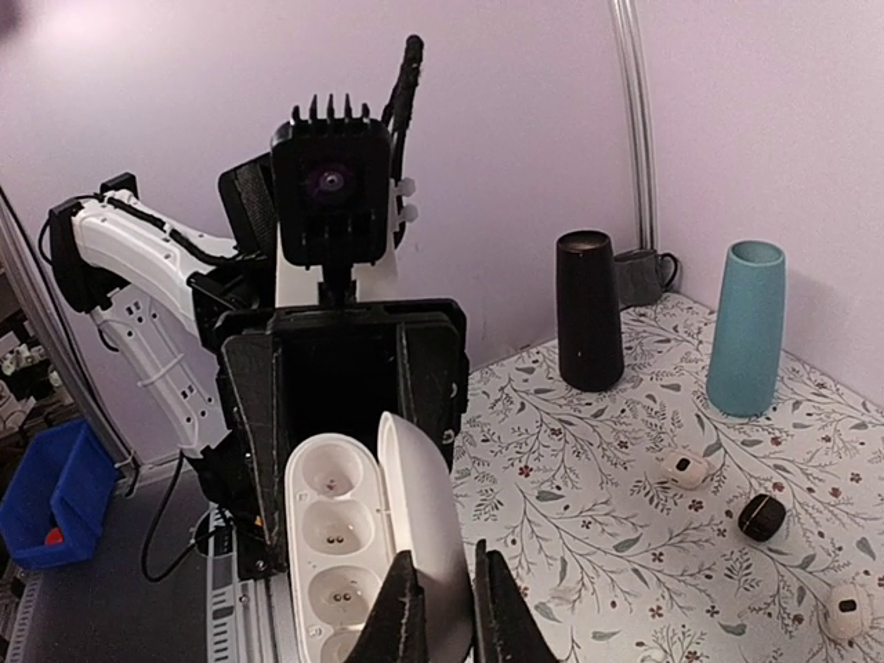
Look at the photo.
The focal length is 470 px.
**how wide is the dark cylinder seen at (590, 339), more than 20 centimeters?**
No.

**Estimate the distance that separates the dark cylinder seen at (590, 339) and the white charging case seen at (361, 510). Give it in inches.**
roughly 21.5 inches

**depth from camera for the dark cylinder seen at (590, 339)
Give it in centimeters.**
60.6 centimeters from the camera.

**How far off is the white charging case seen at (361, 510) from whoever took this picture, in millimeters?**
Depth: 104 millimeters.

